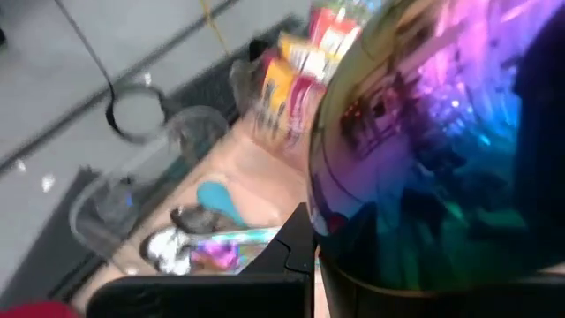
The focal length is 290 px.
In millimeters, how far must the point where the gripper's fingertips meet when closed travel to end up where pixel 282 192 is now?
271

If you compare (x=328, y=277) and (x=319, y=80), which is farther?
(x=319, y=80)

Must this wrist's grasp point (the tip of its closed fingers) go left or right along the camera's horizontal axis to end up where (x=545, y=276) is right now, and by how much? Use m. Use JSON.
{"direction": "right", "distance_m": 0.022}

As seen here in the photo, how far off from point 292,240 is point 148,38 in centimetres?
205.0

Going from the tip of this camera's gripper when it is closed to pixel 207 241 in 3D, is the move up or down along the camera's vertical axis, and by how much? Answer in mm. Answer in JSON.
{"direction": "down", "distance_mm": 70}

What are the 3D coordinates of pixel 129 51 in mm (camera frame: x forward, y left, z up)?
(1691, 928, 658)

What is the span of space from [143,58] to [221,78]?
1.439 m

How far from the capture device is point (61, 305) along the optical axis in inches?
9.59

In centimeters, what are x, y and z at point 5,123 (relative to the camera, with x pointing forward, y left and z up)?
(140.1, 138.0, 19.2)

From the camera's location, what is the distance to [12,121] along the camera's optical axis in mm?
1407

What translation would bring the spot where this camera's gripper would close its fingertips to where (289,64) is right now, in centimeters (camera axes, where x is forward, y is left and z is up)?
(20.7, 0.5, 12.8)

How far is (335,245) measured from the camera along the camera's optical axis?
0.074 metres

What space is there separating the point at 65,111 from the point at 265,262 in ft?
5.958

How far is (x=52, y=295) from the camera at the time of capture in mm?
289

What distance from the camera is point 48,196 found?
119.9cm

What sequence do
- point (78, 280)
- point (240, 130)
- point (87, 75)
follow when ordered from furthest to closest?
point (87, 75) → point (240, 130) → point (78, 280)

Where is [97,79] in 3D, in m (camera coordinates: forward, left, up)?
(1.586, 1.049, 0.460)

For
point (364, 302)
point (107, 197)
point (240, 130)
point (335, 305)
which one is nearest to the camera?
point (364, 302)

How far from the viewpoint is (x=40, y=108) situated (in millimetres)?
1462

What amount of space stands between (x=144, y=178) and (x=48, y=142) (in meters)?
1.342

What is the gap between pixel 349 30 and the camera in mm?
360

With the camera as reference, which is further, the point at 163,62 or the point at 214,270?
the point at 163,62

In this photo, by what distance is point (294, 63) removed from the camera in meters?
0.319

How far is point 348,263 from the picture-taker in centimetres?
6.5

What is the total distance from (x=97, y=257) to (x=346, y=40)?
0.386 metres

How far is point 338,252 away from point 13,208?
1.557 m

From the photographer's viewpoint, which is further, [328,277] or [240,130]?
[240,130]
